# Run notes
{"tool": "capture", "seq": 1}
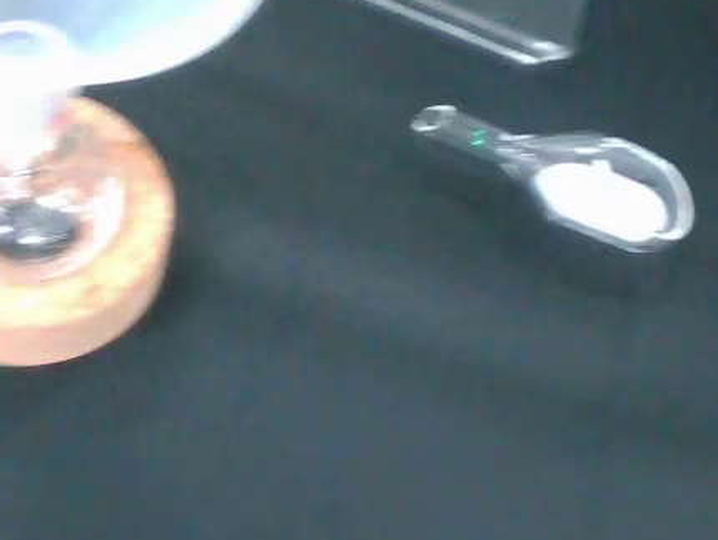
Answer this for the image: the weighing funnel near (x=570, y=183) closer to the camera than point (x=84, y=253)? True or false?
false
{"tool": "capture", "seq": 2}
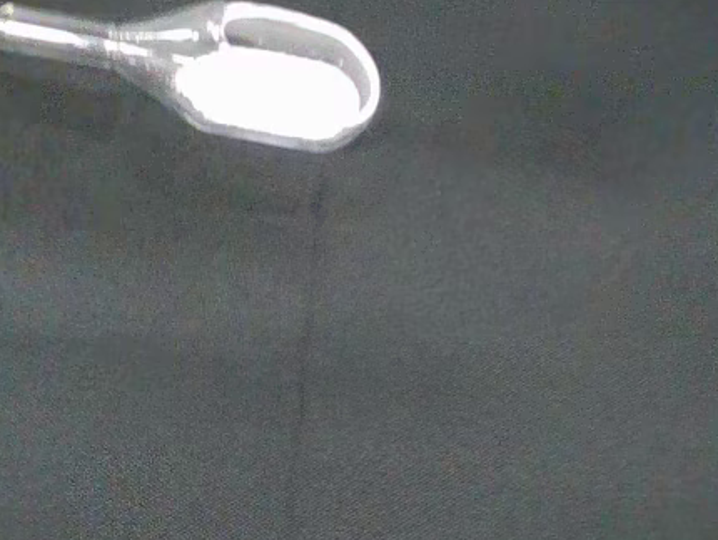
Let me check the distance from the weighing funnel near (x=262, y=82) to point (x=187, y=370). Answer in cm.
8.7 centimetres
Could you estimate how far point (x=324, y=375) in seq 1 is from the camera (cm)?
33.1 centimetres
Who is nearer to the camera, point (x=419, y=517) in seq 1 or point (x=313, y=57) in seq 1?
point (x=419, y=517) in seq 1
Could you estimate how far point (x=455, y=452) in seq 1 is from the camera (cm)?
33.0 centimetres
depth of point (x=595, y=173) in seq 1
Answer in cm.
38.3 centimetres
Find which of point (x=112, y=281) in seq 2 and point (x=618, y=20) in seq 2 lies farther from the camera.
point (x=618, y=20) in seq 2
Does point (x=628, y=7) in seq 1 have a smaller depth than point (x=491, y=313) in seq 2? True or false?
false
